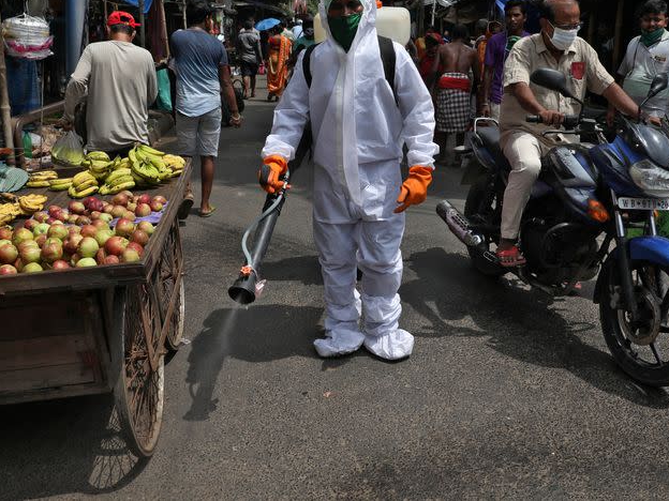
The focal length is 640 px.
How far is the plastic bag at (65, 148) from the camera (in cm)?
480.5
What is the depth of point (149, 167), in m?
4.062
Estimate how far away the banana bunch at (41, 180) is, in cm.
410.5
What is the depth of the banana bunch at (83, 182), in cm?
393.3
